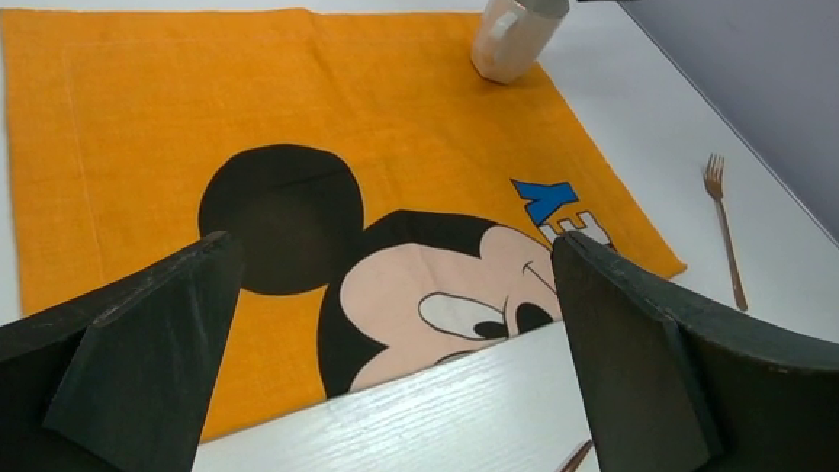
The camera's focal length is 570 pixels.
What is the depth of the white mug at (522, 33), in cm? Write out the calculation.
True size ≈ 7.8 cm
Endpoints: (483, 13), (545, 45)
Apparent size = √((545 - 483)² + (45 - 13)²) = 70 px
Depth = focal length × true size / apparent size = 570 × 7.8 / 70 = 63.5 cm
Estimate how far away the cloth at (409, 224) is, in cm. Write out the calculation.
True size ≈ 57.7 cm
Endpoints: (15, 224), (649, 224)
Apparent size = 649 - 15 = 634 px
Depth = focal length × true size / apparent size = 570 × 57.7 / 634 = 51.9 cm
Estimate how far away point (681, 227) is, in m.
0.63
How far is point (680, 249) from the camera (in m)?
0.61
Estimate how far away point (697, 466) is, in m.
0.07
